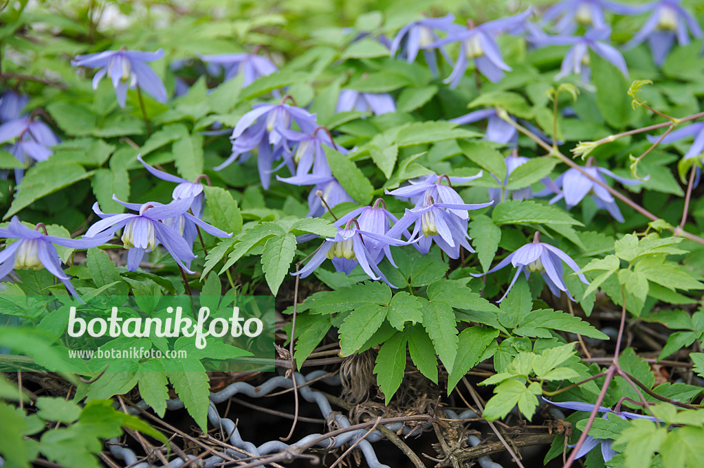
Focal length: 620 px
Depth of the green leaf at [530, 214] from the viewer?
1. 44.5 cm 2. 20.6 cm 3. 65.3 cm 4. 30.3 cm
4. 30.3 cm
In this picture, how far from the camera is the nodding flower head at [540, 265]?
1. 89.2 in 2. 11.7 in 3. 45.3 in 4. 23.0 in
2. 11.7 in
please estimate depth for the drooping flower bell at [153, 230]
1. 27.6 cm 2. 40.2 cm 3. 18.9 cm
1. 27.6 cm
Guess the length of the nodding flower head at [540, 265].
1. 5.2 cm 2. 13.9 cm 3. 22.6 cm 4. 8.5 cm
1. 5.2 cm
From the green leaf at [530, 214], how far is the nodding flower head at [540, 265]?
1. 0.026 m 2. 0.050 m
1. 0.026 m
